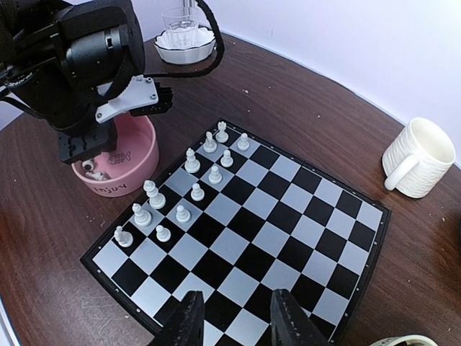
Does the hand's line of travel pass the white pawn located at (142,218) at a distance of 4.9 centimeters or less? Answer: Nope
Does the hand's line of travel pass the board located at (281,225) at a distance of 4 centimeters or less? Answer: Nope
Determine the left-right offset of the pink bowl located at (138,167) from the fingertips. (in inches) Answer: Something like 4.7 inches to the left.
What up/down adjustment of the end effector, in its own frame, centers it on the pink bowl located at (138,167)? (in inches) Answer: For the arm to point straight at the pink bowl located at (138,167), its up/down shift in gripper coordinates is 0.9 inches down.
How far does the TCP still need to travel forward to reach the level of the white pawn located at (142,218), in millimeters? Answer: Approx. 148 millimeters.
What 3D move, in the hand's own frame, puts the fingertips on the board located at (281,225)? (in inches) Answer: The hand-frame displacement from the fingertips to the board located at (281,225) is 2.0 inches to the right, 3.0 inches down and 6.3 inches forward.
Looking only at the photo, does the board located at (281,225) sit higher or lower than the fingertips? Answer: In the photo, the board located at (281,225) appears higher than the fingertips.
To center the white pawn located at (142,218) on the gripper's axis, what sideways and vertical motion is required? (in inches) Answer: It's 4.0 inches to the left and 2.4 inches down in the gripper's frame.
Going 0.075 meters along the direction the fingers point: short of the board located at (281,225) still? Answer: Yep
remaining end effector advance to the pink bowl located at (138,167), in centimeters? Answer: Roughly 19.7 centimeters ahead of the tips.
